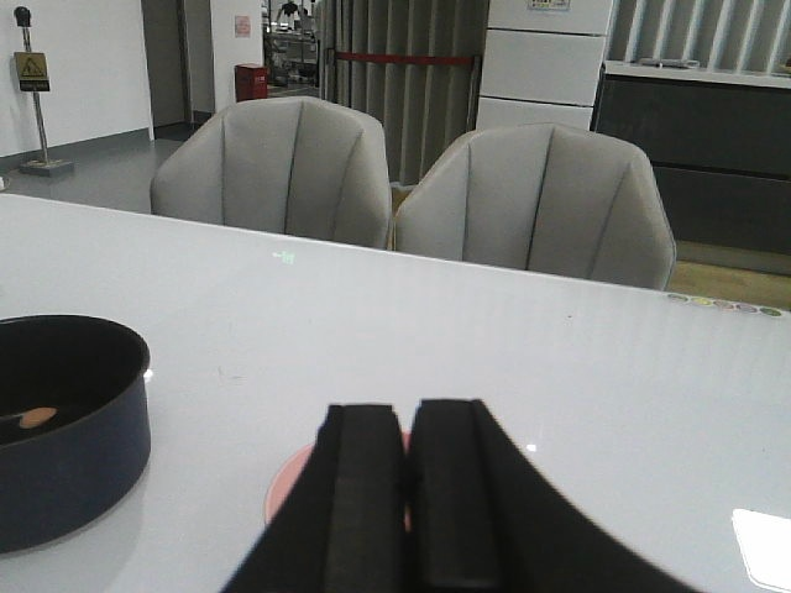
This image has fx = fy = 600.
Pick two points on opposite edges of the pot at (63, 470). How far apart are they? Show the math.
Actual span ≈ 16.5 cm
Opposite edges: (75, 315), (75, 530)
Apparent span = 530 - 315 = 215 px
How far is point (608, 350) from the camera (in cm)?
68.0
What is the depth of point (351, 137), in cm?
119.8
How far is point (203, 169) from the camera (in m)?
1.217
